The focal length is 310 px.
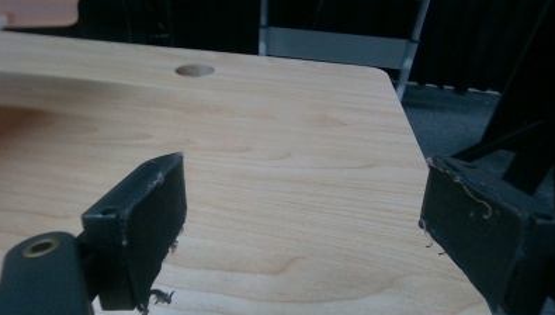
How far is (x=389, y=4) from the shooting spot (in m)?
1.64

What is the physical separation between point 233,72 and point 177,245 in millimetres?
277

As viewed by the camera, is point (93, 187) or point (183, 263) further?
point (93, 187)

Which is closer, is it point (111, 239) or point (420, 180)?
point (111, 239)

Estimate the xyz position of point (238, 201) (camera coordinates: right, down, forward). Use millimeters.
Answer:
(-25, 28, 196)

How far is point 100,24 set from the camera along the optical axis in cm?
137.0

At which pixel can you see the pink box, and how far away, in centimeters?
[24,6], 21.4 centimeters

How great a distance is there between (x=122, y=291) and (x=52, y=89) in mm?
340

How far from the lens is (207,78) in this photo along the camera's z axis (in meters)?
0.37

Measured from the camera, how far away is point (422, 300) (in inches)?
5.80

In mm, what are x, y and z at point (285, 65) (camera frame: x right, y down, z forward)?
(12, -128, 426)

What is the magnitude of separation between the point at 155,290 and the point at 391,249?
4.93 inches

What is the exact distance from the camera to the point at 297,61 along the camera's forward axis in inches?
17.54

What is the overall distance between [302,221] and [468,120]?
172.9cm

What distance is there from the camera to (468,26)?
1.68 metres

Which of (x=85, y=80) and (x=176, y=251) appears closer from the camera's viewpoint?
(x=176, y=251)

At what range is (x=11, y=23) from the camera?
0.691 ft

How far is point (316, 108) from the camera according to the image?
1.034 feet
